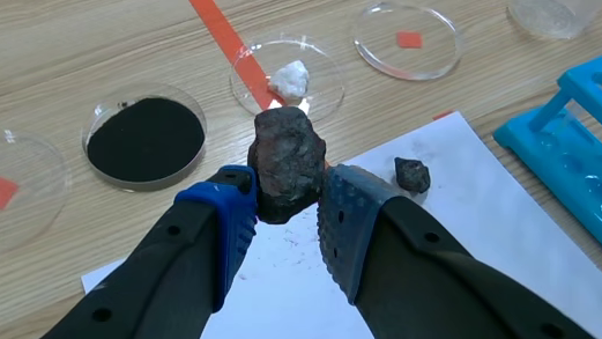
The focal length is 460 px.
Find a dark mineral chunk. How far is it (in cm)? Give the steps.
Pixel: (285, 150)
Edges: (249, 165), (324, 165)
Apparent size = 324 - 249 = 75 px
True size ≈ 2.3 cm
Distance from the camera = focal length · true size / apparent size = 460 · 2.3 / 75 = 14.1 cm
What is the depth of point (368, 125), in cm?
33.6
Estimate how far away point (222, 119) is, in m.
0.34
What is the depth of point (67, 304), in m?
0.26
